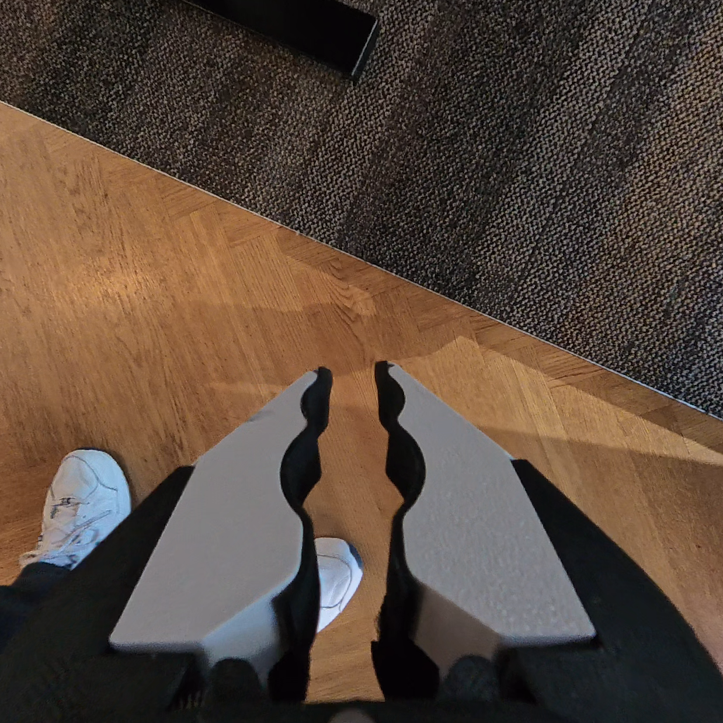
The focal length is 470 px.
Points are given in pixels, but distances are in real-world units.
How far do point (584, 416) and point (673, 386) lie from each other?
0.116 meters

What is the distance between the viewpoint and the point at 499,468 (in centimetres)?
9.2

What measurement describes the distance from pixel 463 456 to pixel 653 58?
0.763 metres

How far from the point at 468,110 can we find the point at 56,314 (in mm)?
644

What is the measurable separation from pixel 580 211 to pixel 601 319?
0.143 m

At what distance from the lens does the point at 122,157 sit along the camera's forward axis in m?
0.705

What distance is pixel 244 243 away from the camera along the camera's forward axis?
0.680 m

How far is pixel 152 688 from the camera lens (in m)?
0.054

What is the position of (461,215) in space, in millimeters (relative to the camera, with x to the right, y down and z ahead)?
(132, -188, 657)

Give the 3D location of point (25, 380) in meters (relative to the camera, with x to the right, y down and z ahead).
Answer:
(-0.502, 0.035, 0.698)

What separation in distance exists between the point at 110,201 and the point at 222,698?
0.781 meters

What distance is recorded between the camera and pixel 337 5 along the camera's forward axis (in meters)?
0.665

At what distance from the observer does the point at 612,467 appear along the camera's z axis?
2.008ft

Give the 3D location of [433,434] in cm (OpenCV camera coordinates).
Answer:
(1.6, 1.7, 10.2)

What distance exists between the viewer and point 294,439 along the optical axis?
10.1cm

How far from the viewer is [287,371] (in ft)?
2.177

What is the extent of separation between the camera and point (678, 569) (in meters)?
0.594
